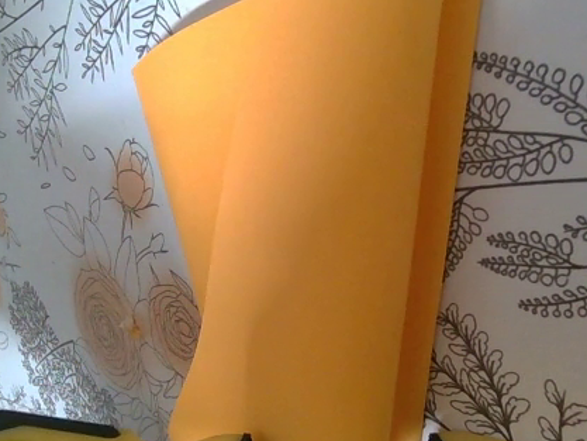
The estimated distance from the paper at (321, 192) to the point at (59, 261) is 5 inches.
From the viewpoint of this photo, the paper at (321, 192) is 3 inches away.
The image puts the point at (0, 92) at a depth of 7 inches.
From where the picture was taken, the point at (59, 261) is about 7 inches away.
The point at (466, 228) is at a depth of 3 inches.
